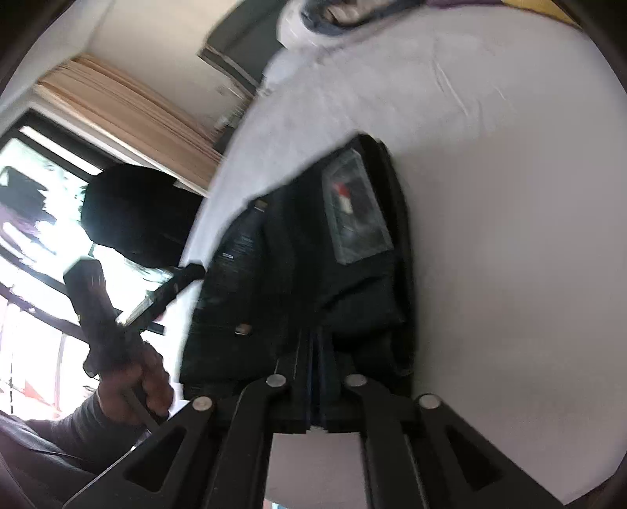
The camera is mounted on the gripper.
Q: From the camera, how far is pixel column 398, row 237?
A: Estimated at 0.138 meters.
Q: Find the depth of pixel column 506, row 293.
A: Close to 0.109 meters.
Q: Camera-to-pixel column 268, row 105 range?
A: 0.767 meters, roughly.
Q: How far from pixel column 204, row 104 is pixel column 131, row 127?
A: I get 0.688 meters.
Q: What's the camera's distance to pixel column 204, row 104?
A: About 1.524 meters from the camera.
